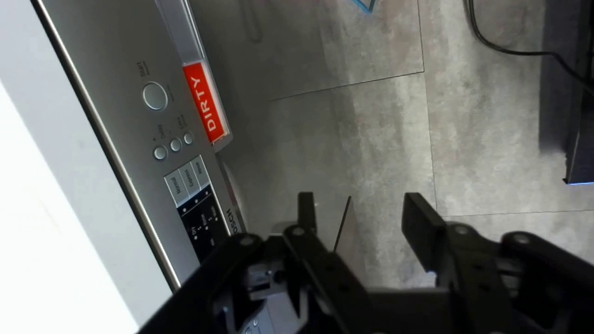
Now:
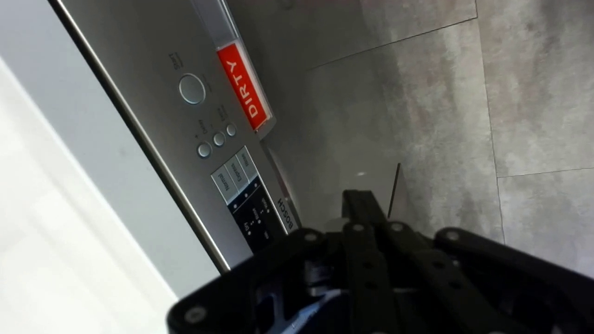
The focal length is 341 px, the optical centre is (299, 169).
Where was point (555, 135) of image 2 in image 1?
[487, 182]
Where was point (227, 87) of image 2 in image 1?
[189, 100]
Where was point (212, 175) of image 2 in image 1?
[165, 177]
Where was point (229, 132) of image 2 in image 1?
[186, 140]
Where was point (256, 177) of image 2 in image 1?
[208, 185]
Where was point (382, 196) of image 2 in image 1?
[331, 225]
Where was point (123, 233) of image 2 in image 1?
[70, 220]
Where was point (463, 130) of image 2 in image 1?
[409, 170]
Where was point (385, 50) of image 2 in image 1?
[343, 90]
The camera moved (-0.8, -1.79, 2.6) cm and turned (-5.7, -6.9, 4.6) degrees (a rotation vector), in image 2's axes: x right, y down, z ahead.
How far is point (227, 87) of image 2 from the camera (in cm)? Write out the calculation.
In image 1: (189, 100)
Lens distortion: small
With the camera's turn undone = (189, 100) rotated by (5.7, 6.9, -4.6) degrees = (224, 74)
Shift in y = 74 - 87 = -13 px
Pixels from centre = 74 - 169 = -95 px
Depth = (focal length × move down - pixels from centre × move ahead) / shift = (341 × (-1.79) - (-95) × 2.6) / (-13) = (-610.39 - (-247)) / (-13) = -363.39 / (-13) = 28.0 cm
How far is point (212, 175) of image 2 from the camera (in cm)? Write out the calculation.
In image 1: (165, 177)
Lens distortion: small
With the camera's turn undone = (165, 177) rotated by (5.7, 6.9, -4.6) degrees = (210, 152)
Shift in y = 152 - 175 = -23 px
Pixels from centre = 152 - 169 = -17 px
Depth = (focal length × move down - pixels from centre × move ahead) / shift = (341 × (-1.79) - (-17) × 2.6) / (-23) = (-610.39 - (-44.2)) / (-23) = -566.19 / (-23) = 24.6 cm
